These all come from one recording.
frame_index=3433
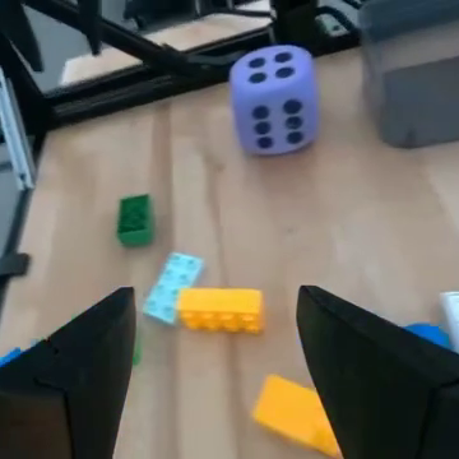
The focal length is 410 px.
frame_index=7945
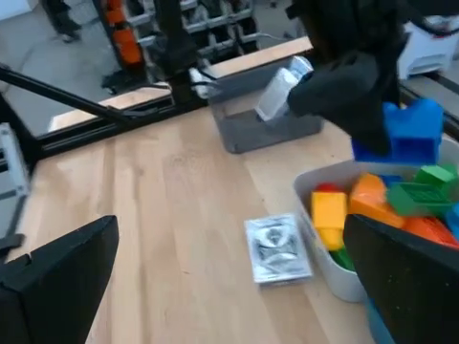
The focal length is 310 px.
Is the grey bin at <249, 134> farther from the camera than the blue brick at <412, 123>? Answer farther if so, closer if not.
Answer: farther
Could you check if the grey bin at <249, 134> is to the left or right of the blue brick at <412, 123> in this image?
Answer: left
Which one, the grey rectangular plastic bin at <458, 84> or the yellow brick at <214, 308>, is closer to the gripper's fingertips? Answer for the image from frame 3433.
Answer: the yellow brick
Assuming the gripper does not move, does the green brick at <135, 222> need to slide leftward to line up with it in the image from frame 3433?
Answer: no
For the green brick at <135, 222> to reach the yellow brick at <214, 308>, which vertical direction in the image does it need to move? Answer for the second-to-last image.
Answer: down
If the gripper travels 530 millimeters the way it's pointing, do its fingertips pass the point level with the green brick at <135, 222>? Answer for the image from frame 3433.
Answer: yes
